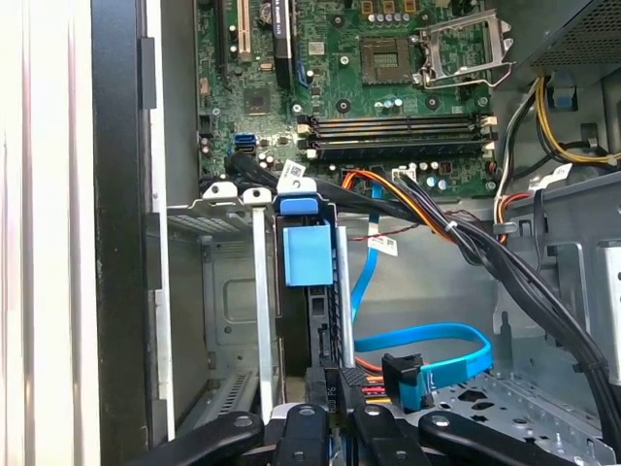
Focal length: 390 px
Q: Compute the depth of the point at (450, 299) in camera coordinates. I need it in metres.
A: 0.329 m
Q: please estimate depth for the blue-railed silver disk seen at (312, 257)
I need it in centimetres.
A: 16.9 cm
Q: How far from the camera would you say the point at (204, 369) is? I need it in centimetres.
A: 29.0 cm
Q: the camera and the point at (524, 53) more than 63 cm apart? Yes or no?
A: no
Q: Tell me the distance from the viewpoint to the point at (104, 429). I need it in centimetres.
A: 14.7 cm
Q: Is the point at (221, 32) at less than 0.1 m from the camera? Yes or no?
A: no
